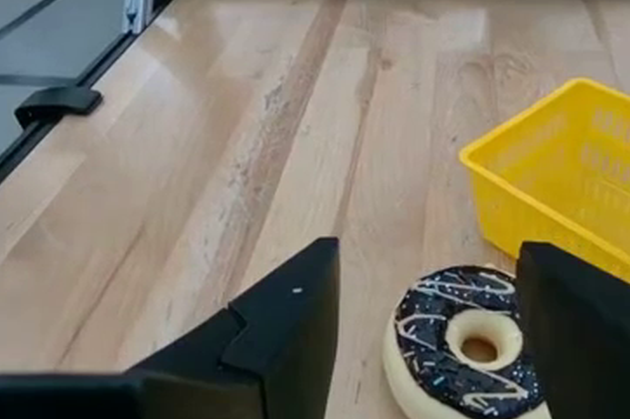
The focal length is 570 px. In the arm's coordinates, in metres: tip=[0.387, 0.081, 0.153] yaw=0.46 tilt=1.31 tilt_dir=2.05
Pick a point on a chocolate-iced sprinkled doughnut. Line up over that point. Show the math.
Chocolate-iced sprinkled doughnut: pixel (467, 393)
Going straight down, the gripper lands: below the picture
Offset right in the picture ≈ 0.020 m
Offset up in the picture ≈ 0.046 m
Picture right, in the arm's axes = (cos(yaw), sin(yaw)) = (cos(0.46), sin(0.46)) = (0.896, 0.444)
Picture up, in the arm's axes = (-sin(yaw), cos(yaw)) = (-0.444, 0.896)
Move = offset right × picture right + offset up × picture up = 0.020 × (0.896, 0.444) + 0.046 × (-0.444, 0.896) = (-0.003, 0.050) m
New position = tip + move = (0.387, 0.081) + (-0.003, 0.050) = (0.384, 0.131) m
Length of the move = √((-0.003)² + 0.050²) = 0.050 m
Lined up to begin with (within 0.02 m)? 0.050 ≥ 0.02, so no
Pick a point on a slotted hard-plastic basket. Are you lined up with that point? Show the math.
Slotted hard-plastic basket: pixel (609, 179)
Going straight down, the gripper lands: below the picture
Offset right in the picture ≈ 0.122 m
Offset up in the picture ≈ 0.188 m
Picture right, in the arm's axes = (cos(yaw), sin(yaw)) = (cos(0.46), sin(0.46)) = (0.896, 0.444)
Picture up, in the arm's axes = (-sin(yaw), cos(yaw)) = (-0.444, 0.896)
Move = offset right × picture right + offset up × picture up = 0.122 × (0.896, 0.444) + 0.188 × (-0.444, 0.896) = (0.026, 0.223) m
New position = tip + move = (0.387, 0.081) + (0.026, 0.223) = (0.413, 0.304) m
Length of the move = √(0.026² + 0.223²) = 0.225 m
Lined up (within 0.02 m)? 0.225 ≥ 0.02, so no
